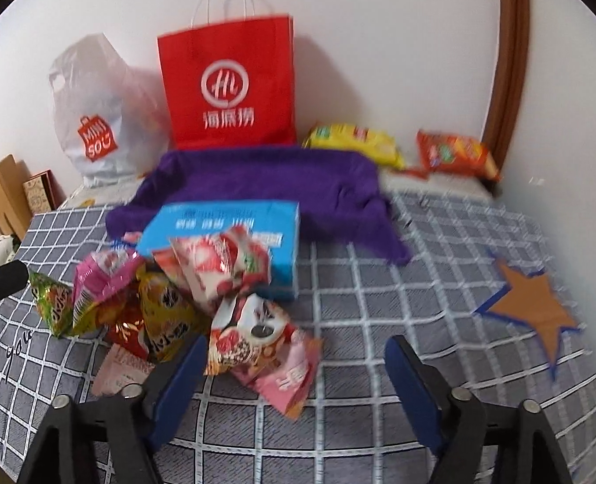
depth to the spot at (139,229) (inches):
12.0
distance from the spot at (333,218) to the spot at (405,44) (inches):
17.5
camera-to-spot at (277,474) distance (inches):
5.2
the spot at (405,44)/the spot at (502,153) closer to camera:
spot at (405,44)
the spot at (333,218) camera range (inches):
11.3
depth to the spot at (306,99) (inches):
20.0
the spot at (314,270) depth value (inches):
10.9
